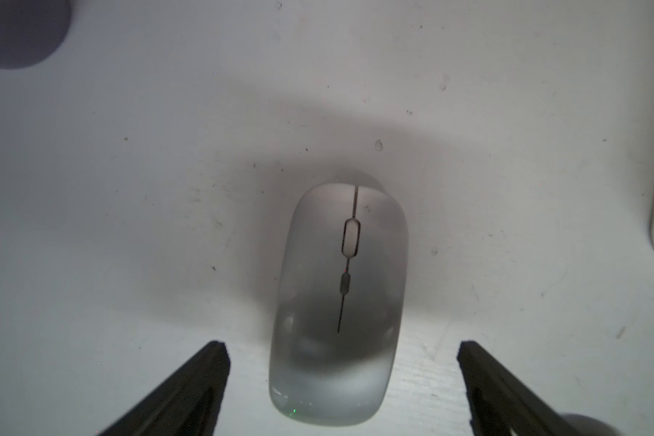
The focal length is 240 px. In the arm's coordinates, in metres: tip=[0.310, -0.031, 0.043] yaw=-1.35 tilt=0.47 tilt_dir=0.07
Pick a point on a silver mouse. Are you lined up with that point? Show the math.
Silver mouse: pixel (340, 295)
Where the gripper would land: (343, 342)
Gap right in the image ≈ -0.001 m
Gap up in the image ≈ 0.019 m
Image right, in the arm's axes = (cos(yaw), sin(yaw)) = (cos(-1.35), sin(-1.35)) = (0.219, -0.976)
Image up, in the arm's axes = (-sin(yaw), cos(yaw)) = (0.976, 0.219)
Move = gap right × image right + gap up × image up = -0.001 × (0.219, -0.976) + 0.019 × (0.976, 0.219) = (0.018, 0.005) m
New position = tip + move = (0.310, -0.031) + (0.018, 0.005) = (0.328, -0.026) m
Length of the move = √(0.018² + 0.005²) = 0.019 m
Lined up (within 0.02 m)? 0.019 < 0.02, so yes
